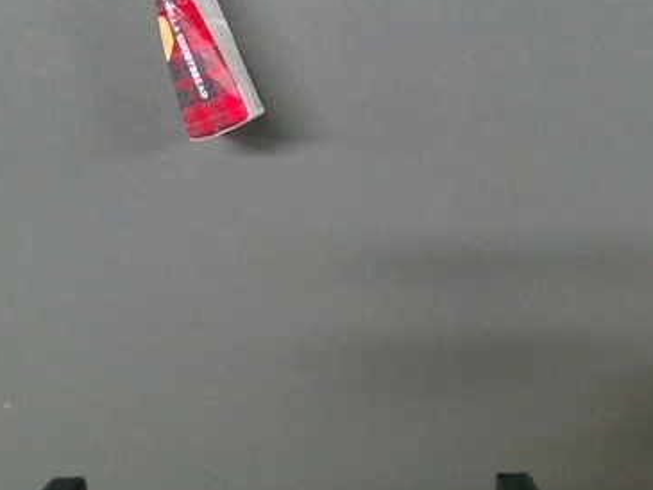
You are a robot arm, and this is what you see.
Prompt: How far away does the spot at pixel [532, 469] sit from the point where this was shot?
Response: 0.612m

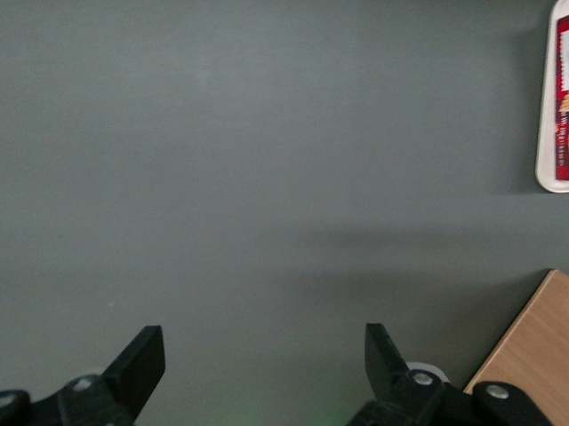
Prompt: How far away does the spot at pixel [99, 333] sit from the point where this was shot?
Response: 0.585m

